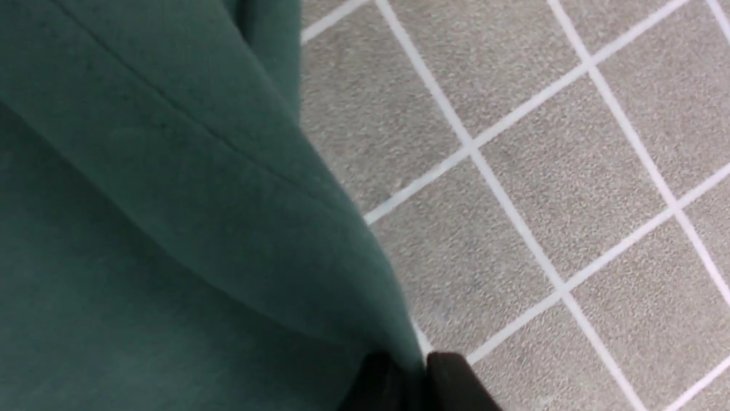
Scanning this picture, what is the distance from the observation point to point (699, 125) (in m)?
0.173

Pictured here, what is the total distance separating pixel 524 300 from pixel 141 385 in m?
0.093

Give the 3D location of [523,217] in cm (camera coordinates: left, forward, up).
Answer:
(-4.0, 16.6, -0.3)

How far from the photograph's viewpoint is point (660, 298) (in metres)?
0.173

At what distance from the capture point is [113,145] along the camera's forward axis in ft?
0.443

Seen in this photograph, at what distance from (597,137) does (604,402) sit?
0.070 m

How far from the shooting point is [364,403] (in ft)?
0.307

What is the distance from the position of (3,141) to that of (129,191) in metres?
0.026

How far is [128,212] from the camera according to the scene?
5.50 inches

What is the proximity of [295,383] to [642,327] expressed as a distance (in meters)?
0.093

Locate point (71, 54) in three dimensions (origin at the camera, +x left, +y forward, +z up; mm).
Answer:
(56, 131, 29)

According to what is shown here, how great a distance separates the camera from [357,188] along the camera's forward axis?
159 millimetres

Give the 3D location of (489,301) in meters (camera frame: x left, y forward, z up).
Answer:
(-0.031, 0.166, -0.024)

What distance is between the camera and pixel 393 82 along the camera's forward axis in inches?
6.30

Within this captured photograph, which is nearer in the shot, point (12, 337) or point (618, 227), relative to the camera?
point (12, 337)

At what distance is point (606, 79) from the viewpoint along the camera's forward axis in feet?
0.555

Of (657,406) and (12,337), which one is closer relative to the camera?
(12,337)

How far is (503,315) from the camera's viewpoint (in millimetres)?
166

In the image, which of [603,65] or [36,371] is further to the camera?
[603,65]

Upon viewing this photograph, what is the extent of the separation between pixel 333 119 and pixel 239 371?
0.062m

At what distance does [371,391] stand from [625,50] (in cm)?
11.9
